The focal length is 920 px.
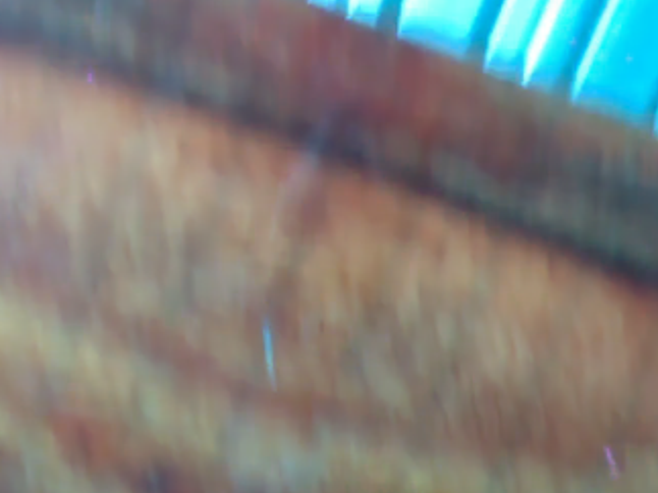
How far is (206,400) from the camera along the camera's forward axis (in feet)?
1.332

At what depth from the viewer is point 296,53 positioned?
0.391 meters

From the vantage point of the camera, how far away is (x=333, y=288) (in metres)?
0.401

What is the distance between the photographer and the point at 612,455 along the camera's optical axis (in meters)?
0.407

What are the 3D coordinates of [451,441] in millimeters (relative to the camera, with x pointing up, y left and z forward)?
(-87, -55, 407)

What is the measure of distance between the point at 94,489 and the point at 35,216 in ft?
0.407

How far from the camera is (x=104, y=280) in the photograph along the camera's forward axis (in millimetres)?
401

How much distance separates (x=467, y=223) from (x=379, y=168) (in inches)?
1.77

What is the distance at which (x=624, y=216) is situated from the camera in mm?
398

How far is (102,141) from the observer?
395 mm

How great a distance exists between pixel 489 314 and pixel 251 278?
0.106 metres

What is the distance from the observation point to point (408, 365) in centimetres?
40.5

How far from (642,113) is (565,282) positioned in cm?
7.9

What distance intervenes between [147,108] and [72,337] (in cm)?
10.5

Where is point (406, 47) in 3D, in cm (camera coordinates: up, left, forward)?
(8.4, -3.3, 39.1)

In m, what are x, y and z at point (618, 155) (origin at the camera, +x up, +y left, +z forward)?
(0.039, -0.124, 0.395)

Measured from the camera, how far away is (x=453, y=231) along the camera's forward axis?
399 millimetres

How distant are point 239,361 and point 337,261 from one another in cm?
6.2
